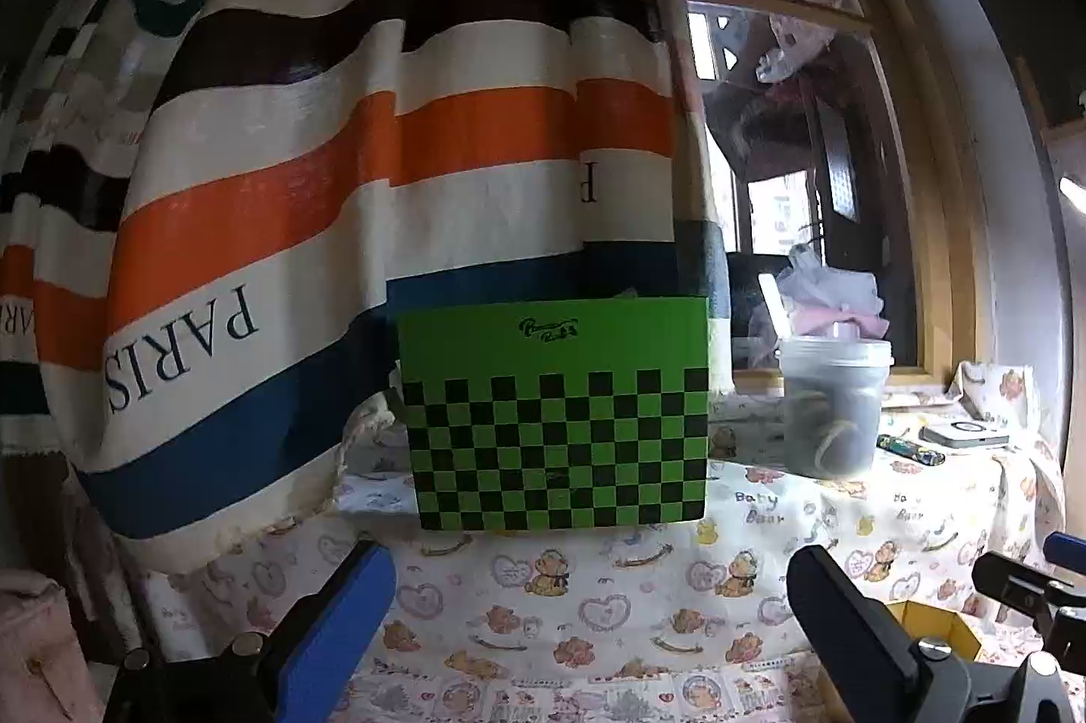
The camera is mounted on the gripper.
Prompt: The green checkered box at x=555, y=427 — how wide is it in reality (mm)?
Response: Roughly 173 millimetres.

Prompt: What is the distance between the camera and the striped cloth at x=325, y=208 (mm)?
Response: Roughly 258 millimetres.

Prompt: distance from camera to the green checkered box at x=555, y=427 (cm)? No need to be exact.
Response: The depth is 26 centimetres.

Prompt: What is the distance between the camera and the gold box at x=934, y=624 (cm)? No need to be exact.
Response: That's 27 centimetres.

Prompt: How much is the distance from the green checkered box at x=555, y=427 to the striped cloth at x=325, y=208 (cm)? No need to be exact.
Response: Best guess: 22 centimetres.

